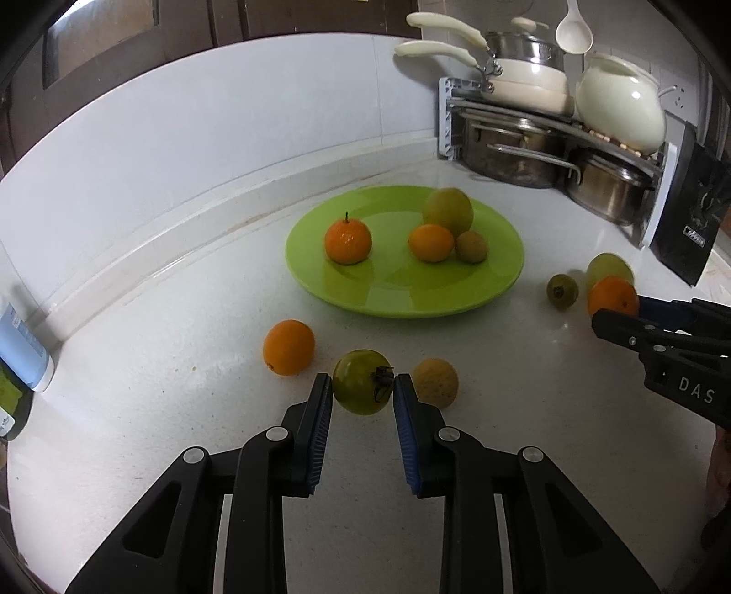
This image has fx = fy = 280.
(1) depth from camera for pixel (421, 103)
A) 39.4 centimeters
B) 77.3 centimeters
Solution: A) 39.4 centimeters
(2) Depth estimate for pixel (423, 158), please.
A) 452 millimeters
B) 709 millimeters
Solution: A) 452 millimeters
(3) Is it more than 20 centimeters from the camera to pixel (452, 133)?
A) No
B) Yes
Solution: B) Yes
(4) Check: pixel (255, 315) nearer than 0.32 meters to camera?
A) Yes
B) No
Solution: A) Yes
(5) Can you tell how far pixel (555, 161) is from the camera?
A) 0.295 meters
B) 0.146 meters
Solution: A) 0.295 meters
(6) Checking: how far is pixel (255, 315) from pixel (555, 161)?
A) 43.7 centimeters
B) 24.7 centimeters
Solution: A) 43.7 centimeters
